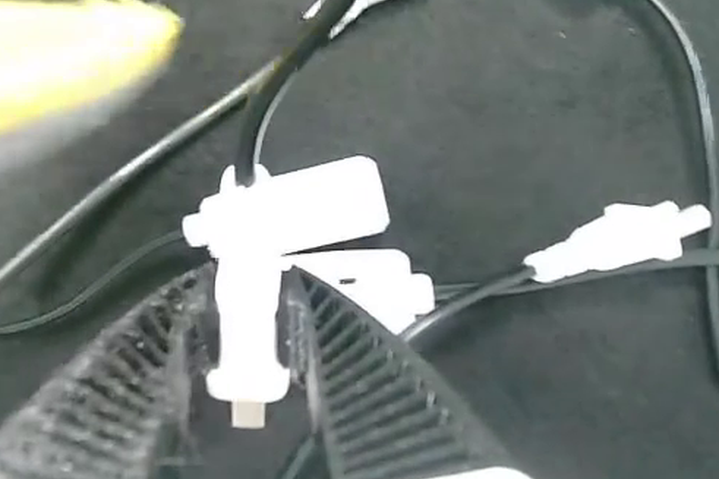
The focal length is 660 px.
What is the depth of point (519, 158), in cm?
20.8
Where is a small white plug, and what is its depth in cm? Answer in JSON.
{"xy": [630, 233], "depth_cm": 19.0}
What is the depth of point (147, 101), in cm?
21.0
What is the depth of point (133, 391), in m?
0.10
